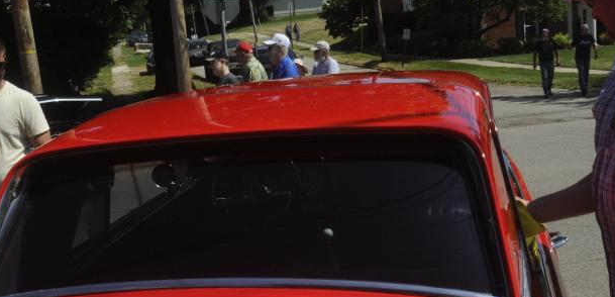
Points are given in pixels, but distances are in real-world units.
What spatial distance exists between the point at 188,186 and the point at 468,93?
1137mm

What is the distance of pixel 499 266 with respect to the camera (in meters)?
2.20

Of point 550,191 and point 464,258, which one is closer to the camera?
point 464,258

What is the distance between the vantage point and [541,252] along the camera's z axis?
9.78 feet

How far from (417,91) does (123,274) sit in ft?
4.14

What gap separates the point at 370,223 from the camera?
2431mm

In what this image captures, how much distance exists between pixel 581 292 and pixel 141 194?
3.48 m

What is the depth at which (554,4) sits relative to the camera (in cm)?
3800

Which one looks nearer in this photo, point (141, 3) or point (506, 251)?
point (506, 251)

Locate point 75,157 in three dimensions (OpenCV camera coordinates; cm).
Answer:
(-72, 3, 258)

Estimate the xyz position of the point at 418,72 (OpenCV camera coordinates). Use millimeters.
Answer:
(569, -391, 4209)

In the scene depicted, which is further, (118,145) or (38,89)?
(38,89)

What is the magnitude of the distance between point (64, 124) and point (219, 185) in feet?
15.9

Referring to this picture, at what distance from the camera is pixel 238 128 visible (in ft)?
8.06

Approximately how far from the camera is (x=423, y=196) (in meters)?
2.37

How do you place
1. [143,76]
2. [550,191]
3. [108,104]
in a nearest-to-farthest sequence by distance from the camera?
[550,191] < [108,104] < [143,76]

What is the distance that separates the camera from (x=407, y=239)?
2.36 m

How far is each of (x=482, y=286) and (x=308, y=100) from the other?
0.99 meters

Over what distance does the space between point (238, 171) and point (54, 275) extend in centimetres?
66

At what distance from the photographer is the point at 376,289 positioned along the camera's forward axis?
2.25 metres

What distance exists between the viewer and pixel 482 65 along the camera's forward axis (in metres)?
33.0

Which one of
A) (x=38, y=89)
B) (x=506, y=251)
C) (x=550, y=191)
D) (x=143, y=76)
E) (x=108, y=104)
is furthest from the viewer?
(x=143, y=76)

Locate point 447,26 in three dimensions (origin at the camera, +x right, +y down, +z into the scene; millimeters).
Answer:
(6821, -5912, 39877)
